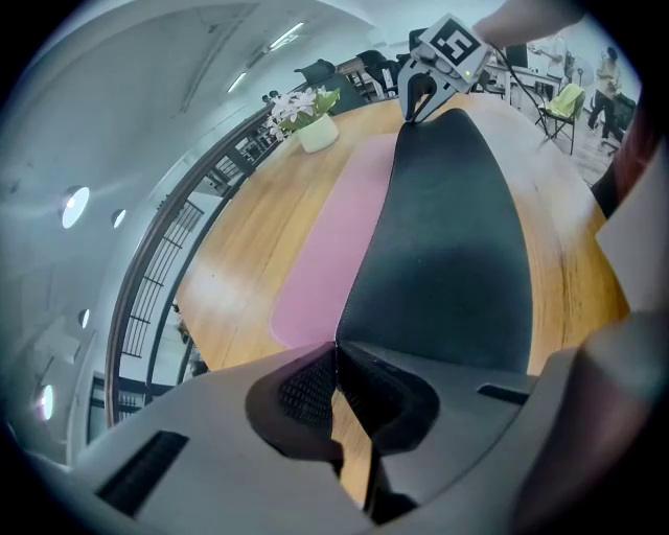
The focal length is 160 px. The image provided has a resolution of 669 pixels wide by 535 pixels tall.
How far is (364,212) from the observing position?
0.20m

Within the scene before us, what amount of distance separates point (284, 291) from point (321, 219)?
116 millimetres

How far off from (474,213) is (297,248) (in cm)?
21.8

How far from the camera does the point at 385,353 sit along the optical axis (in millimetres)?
79

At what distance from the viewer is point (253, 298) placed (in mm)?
221

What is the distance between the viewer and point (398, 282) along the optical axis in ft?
0.41

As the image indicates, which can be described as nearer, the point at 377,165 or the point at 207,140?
the point at 377,165

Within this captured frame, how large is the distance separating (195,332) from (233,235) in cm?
25.1

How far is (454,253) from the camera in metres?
0.12

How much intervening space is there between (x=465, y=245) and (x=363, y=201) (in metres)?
0.14

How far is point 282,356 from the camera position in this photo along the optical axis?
0.258 feet

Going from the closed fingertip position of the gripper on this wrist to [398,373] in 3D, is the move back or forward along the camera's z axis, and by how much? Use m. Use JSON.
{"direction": "back", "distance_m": 0.051}

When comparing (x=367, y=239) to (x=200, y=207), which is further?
(x=200, y=207)

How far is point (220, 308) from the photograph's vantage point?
25.2 cm

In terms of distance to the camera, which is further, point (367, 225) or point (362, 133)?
point (362, 133)

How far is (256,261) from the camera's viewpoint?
0.26 m

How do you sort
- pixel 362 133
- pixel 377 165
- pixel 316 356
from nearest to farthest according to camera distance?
pixel 316 356 < pixel 377 165 < pixel 362 133

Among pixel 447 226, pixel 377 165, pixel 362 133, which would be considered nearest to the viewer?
pixel 447 226

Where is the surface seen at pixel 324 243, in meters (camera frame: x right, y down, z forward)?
(-0.014, -0.027, 0.206)

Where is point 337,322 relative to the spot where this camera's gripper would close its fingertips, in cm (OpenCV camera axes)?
(-0.6, 0.4, 4.0)

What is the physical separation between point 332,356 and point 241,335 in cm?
17.1

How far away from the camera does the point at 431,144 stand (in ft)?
0.55

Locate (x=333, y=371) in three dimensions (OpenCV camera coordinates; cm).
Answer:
(-0.1, 7.4, 9.7)

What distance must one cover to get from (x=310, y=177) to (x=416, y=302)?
0.33 m

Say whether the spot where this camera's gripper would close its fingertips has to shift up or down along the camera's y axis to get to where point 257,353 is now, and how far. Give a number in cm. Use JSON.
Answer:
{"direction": "down", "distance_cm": 5.9}

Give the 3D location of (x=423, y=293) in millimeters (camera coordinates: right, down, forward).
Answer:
(71, 23, 116)

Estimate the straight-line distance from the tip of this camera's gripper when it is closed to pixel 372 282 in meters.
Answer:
0.05
